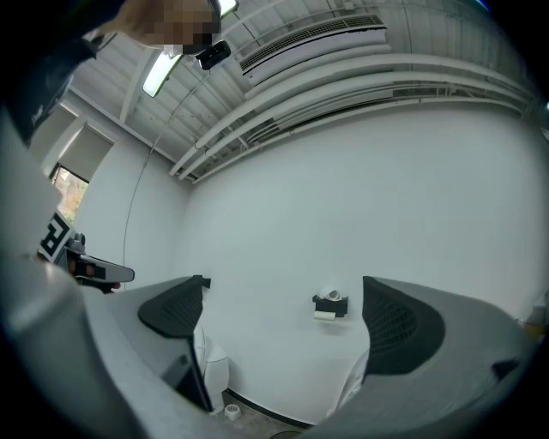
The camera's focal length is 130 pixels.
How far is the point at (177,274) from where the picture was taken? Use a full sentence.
The z-distance from the camera to the point at (177,274) is 137.7 cm.

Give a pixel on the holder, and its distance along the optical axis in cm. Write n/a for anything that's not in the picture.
(328,307), 52.1 cm

